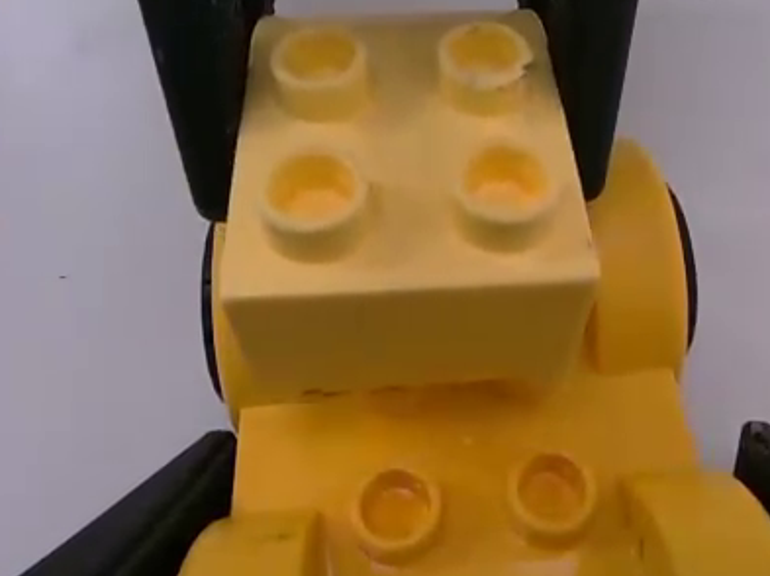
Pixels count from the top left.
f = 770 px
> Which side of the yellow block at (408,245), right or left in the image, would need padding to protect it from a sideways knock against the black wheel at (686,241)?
right
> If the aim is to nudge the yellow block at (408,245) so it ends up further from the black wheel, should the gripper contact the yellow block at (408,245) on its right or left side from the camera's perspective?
right
